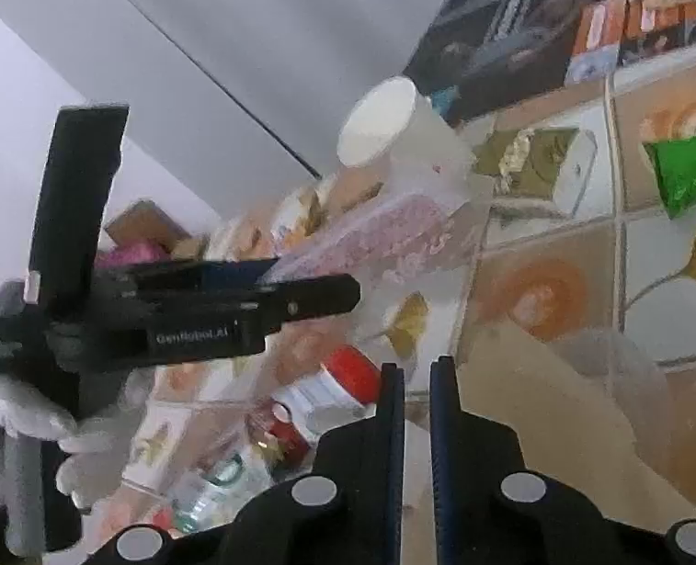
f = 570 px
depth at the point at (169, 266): 29.8 centimetres
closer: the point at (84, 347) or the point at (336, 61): The point at (84, 347)
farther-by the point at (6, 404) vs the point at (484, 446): 11.3 centimetres
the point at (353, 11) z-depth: 105.3 centimetres
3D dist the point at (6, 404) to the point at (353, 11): 104.8 centimetres
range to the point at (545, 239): 32.1 centimetres
